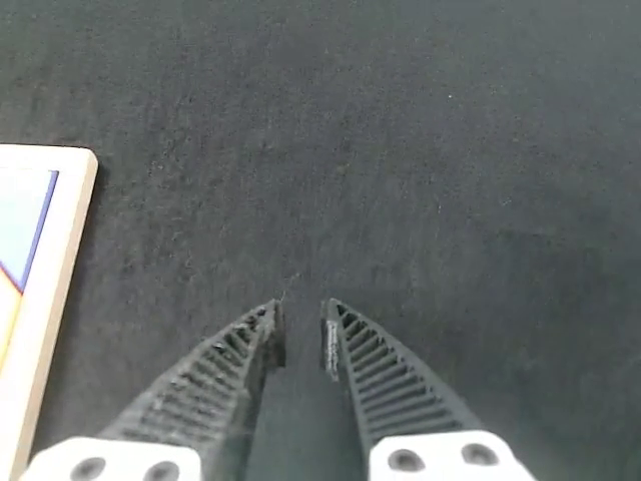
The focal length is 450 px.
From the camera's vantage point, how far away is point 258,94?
0.194m

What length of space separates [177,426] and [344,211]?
112mm

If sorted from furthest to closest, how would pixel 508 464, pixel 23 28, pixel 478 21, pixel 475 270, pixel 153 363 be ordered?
pixel 478 21
pixel 23 28
pixel 475 270
pixel 153 363
pixel 508 464

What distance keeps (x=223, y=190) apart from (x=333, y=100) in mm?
63

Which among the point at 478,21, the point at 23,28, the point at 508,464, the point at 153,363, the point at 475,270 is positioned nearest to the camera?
the point at 508,464

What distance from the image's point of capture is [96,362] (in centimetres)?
15.0

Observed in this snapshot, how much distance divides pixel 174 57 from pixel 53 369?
0.132 meters

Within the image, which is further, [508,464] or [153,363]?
[153,363]

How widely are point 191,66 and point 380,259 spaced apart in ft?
0.378

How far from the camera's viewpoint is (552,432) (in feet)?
0.505

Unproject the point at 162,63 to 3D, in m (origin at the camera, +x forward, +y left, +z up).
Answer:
(0.195, 0.065, 0.073)

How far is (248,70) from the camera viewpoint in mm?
199

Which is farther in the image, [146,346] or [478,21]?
[478,21]

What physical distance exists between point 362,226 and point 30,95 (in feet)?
0.471

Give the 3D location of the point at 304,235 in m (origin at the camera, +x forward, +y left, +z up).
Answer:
(0.172, 0.004, -0.001)

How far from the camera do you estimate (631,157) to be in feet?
0.655

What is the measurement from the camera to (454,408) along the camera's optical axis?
0.085m

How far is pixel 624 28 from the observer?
0.228 m

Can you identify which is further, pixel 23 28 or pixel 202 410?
pixel 23 28

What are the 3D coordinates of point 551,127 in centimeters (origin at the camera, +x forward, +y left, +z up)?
(20.3, -10.5, 4.7)

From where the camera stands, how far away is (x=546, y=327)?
0.167 m

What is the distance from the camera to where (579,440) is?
0.506ft

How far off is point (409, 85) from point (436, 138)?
2.9cm
